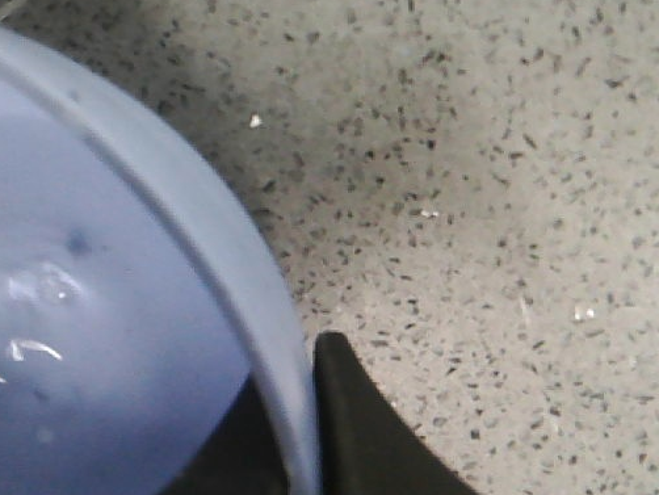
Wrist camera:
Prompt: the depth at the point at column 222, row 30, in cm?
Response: 14.1 centimetres

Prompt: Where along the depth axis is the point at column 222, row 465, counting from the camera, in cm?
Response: 7.6 centimetres

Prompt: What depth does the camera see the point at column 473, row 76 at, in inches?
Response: 5.4 inches

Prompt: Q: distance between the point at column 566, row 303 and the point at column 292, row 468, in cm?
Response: 9.0 centimetres

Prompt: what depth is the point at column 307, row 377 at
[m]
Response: 0.101 metres

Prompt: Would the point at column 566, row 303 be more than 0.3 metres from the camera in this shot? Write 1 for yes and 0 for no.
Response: 0

